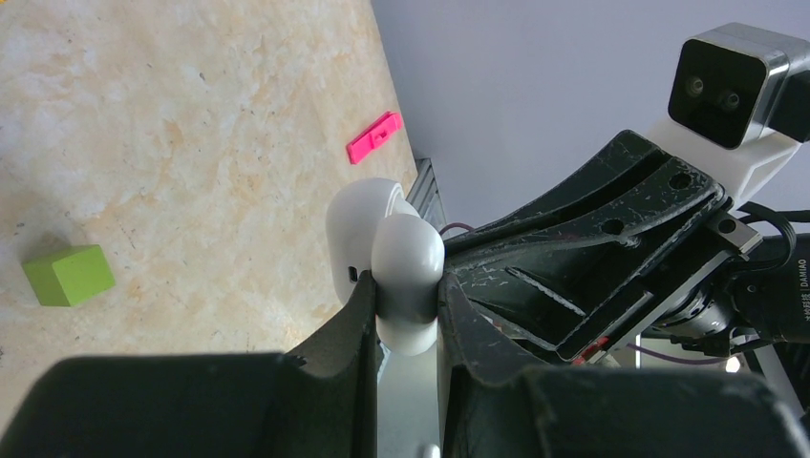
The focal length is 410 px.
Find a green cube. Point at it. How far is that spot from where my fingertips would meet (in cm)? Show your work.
Where the fingertips would meet: pixel (411, 282), depth ≈ 14.9 cm
Green cube: pixel (69, 276), depth ≈ 21.0 cm
Ahead = object depth − fingertip depth = 21.0 − 14.9 = 6.1 cm
Right of the fingertips ≈ -17.7 cm
Down from the fingertips ≈ 0.5 cm
Distance = √(ahead² + right² + down²) = √(6.1² + (-17.7)² + 0.5²) = 18.7 cm
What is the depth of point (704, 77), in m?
0.180
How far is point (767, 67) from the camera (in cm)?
15.7
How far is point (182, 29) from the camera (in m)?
0.308
